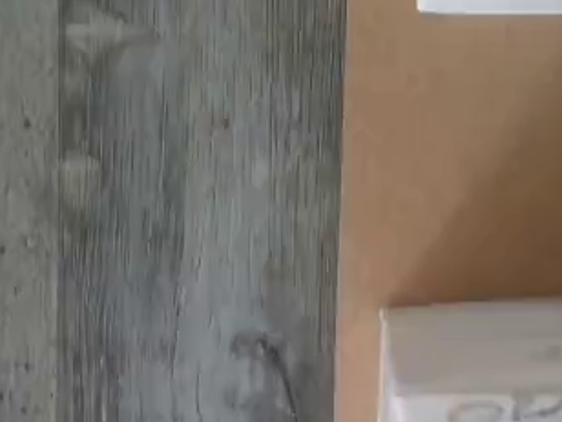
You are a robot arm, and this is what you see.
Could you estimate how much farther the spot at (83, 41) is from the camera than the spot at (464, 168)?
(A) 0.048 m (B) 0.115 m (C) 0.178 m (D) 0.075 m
D
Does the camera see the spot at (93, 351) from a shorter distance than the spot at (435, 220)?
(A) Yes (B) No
B
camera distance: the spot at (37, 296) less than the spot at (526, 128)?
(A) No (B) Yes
A
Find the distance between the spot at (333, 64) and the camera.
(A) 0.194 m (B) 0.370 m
B
